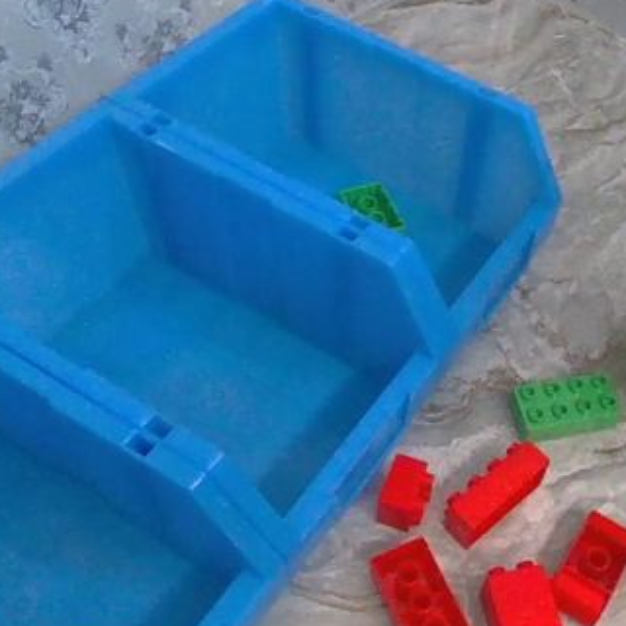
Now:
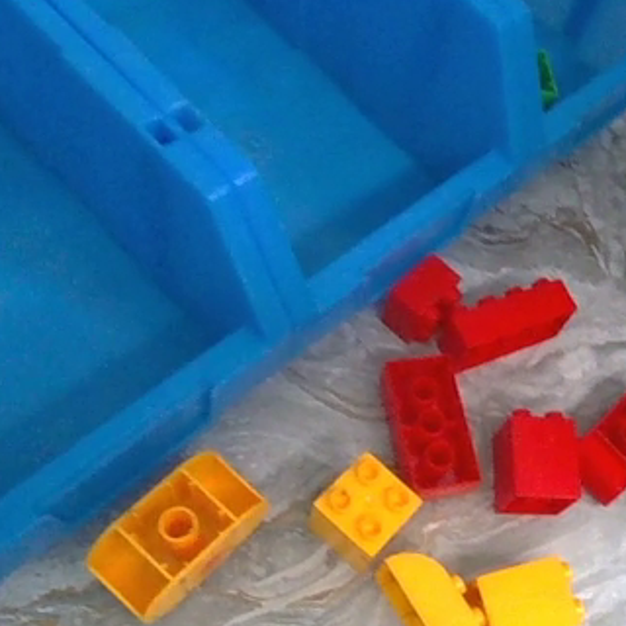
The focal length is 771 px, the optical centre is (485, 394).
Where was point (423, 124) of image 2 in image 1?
[354, 340]
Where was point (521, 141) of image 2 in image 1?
[437, 340]
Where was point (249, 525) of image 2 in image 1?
out of view
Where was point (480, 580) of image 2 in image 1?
out of view
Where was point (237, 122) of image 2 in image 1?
[199, 379]
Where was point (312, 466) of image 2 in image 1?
out of view
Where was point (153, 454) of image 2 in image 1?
out of view
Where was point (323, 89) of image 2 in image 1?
[265, 327]
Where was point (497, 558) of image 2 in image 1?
out of view
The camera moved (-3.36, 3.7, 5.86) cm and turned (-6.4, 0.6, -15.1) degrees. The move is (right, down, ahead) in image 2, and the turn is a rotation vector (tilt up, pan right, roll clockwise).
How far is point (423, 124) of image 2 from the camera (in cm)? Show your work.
Match in image 1: (354, 340)
Lens distortion: small
With the camera's turn undone = (354, 340) rotated by (6.4, -0.6, 15.1) degrees = (374, 219)
Shift in y = 219 - 124 = 95 px
Pixels from centre = 219 - 394 = -175 px
Depth = (focal length × move down - pixels from centre × move ahead) / shift = (771 × 3.7 - (-175) × 5.86) / 95 = (2852.7 - (-1025.5)) / 95 = 3878.2 / 95 = 40.8 cm
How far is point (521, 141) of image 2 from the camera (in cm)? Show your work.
Match in image 1: (437, 340)
Lens distortion: small
With the camera's turn undone = (437, 340) rotated by (6.4, -0.6, 15.1) degrees = (456, 241)
Shift in y = 241 - 141 = 100 px
Pixels from centre = 241 - 394 = -153 px
Depth = (focal length × move down - pixels from centre × move ahead) / shift = (771 × 3.7 - (-153) × 5.86) / 100 = (2852.7 - (-896.58)) / 100 = 3749.28 / 100 = 37.5 cm
